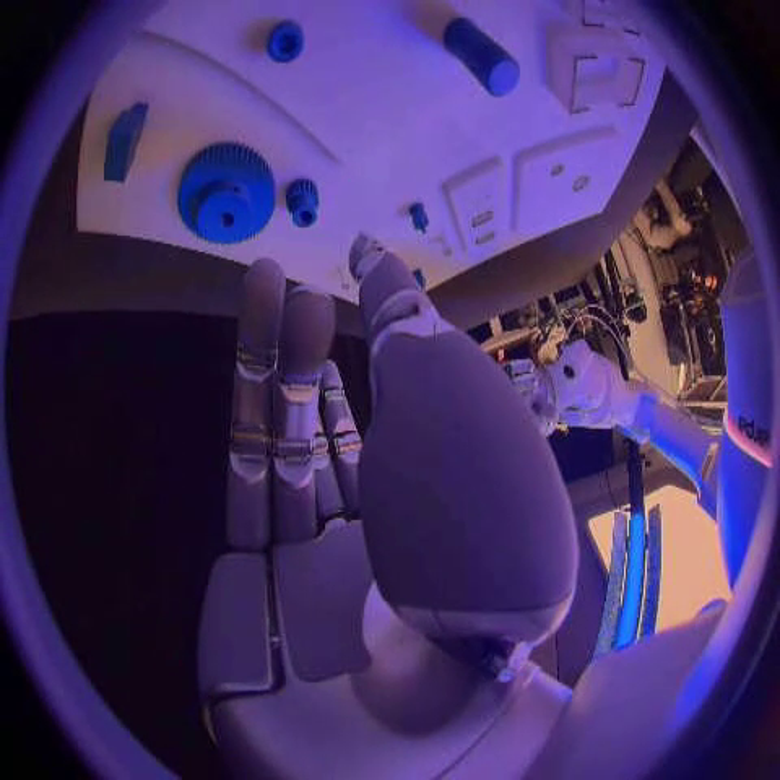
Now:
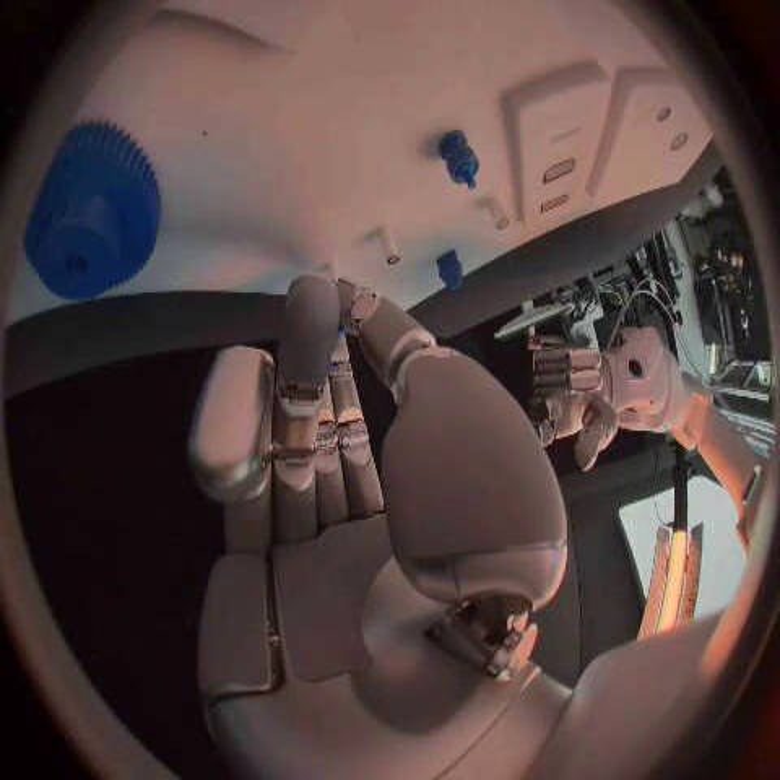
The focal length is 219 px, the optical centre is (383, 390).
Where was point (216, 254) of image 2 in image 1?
[280, 248]
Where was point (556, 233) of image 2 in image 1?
[497, 259]
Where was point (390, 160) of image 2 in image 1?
[383, 215]
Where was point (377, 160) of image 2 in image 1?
[376, 215]
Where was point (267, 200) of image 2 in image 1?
[318, 226]
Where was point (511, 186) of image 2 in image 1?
[453, 228]
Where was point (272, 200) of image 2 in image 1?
[321, 227]
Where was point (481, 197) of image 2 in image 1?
[434, 237]
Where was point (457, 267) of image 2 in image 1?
[422, 282]
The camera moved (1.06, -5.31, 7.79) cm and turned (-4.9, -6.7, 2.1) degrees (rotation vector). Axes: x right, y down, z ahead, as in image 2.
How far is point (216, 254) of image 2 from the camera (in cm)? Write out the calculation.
Same point in image 1: (280, 248)
Lens distortion: too large to triangulate
Depth by eye ≈ 8.2 cm
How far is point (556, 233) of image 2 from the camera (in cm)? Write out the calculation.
Same point in image 1: (497, 259)
Lens distortion: too large to triangulate
Depth by eye ≈ 16.8 cm
